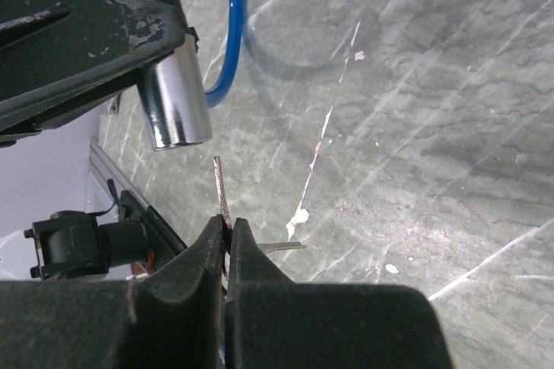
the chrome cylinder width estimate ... 2 cm
